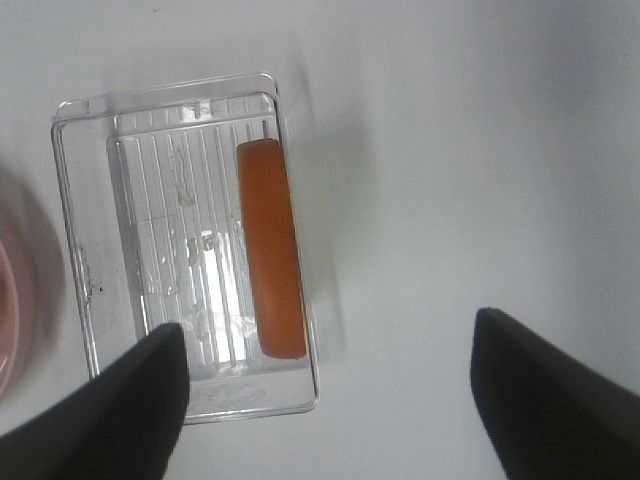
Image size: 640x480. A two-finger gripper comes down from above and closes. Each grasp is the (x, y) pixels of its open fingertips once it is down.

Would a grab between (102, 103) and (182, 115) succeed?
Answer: No

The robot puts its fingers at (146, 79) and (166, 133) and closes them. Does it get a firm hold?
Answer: Yes

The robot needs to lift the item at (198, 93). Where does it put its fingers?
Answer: [[134, 78], [158, 139]]

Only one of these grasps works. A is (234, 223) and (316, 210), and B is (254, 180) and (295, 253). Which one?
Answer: A

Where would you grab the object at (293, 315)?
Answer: [[231, 251], [326, 237]]

